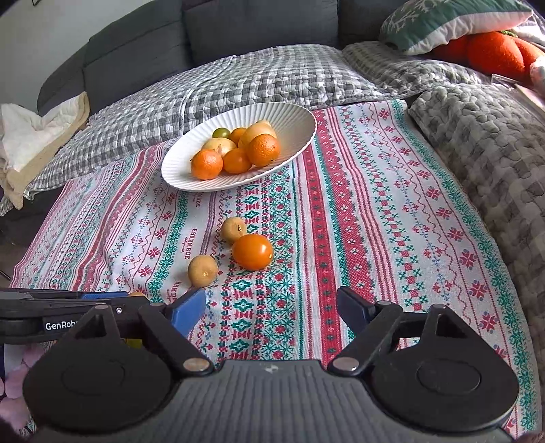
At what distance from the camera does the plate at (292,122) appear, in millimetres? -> about 324 mm
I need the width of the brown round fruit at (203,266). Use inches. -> about 1.1 in
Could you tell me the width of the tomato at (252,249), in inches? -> about 1.4 in
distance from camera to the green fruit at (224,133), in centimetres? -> about 33.6 cm
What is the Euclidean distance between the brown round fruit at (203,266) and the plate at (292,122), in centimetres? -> about 23.0 cm
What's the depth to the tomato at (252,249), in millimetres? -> about 207 mm
